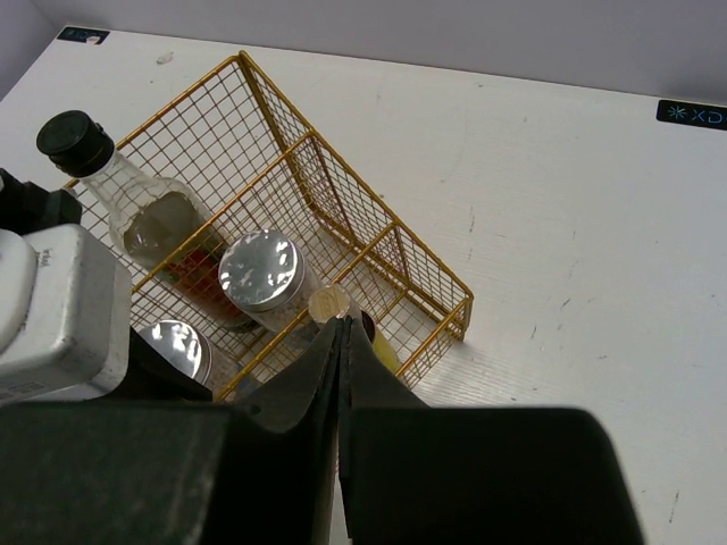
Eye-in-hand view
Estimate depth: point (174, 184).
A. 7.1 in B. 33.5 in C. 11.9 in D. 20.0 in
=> C.
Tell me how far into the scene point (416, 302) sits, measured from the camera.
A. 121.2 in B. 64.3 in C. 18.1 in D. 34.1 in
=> C.
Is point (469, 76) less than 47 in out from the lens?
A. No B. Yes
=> B.
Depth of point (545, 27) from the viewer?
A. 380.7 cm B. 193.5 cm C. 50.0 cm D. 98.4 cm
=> C.
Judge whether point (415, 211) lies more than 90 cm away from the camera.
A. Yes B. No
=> B.
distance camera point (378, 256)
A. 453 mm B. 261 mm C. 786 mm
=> A.
